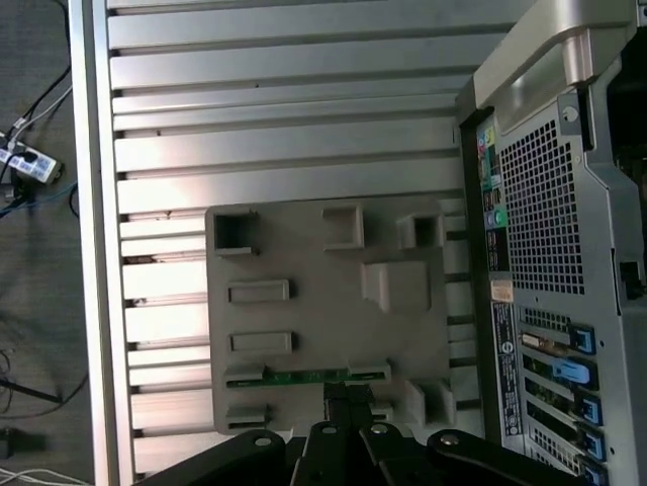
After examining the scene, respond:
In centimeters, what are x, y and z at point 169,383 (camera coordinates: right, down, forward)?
(-14.1, 12.4, 36.8)

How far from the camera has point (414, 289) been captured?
0.230m

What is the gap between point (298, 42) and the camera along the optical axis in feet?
1.261

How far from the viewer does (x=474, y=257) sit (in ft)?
1.191

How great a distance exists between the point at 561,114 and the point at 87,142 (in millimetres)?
386

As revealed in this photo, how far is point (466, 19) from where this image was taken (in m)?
0.385

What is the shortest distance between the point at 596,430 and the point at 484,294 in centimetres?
14.5

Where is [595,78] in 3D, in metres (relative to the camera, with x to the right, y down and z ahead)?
(0.154, -0.096, 0.223)

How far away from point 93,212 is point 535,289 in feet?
1.249

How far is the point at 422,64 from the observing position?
1.254 ft

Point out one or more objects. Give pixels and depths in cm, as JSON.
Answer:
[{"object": "grey fixture plate", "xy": [325, 273], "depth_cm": 36.6}]

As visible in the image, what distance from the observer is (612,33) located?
0.710 feet

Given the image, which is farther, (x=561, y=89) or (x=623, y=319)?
(x=561, y=89)

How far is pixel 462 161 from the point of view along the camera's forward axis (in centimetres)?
36.5

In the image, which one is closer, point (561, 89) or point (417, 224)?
point (561, 89)

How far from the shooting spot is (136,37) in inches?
14.87

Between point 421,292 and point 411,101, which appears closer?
point 421,292

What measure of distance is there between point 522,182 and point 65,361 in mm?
1314
